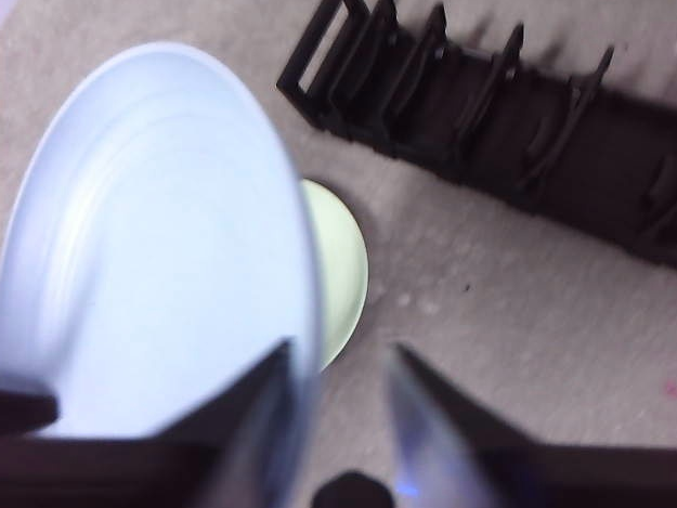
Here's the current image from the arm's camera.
Operator: between the surface at (57,206) and the surface at (270,235) which is further from camera
a. the surface at (270,235) b. the surface at (57,206)
Robot: b
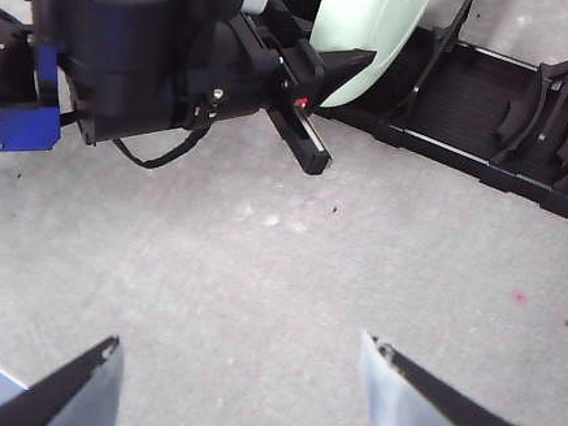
Operator: between the surface at (367,218) and the surface at (141,85) which is further from camera
a. the surface at (367,218) b. the surface at (141,85)
Robot: a
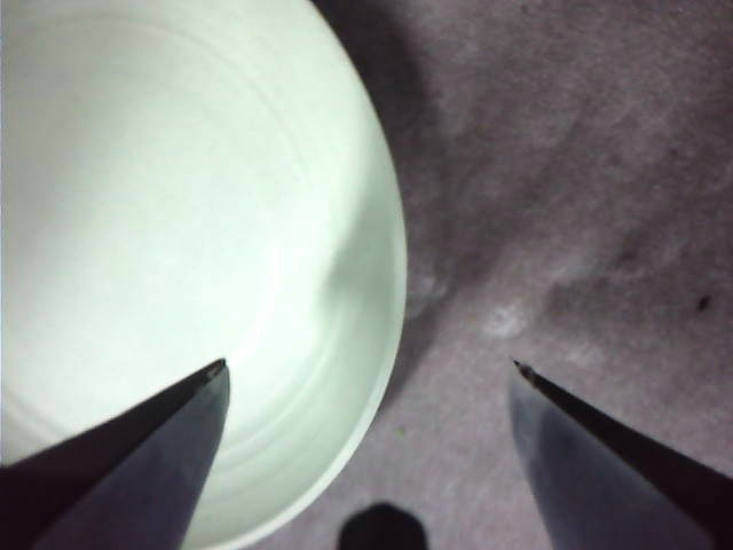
Operator: between the surface at (336,265) and the surface at (643,105) which is further from camera
a. the surface at (336,265) b. the surface at (643,105)
Robot: a
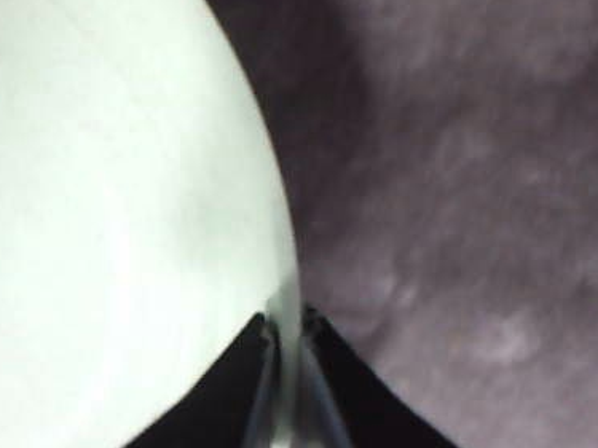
Operator: between the surface at (469,45) and the surface at (241,418) which is further from camera
a. the surface at (469,45) b. the surface at (241,418)
Robot: a
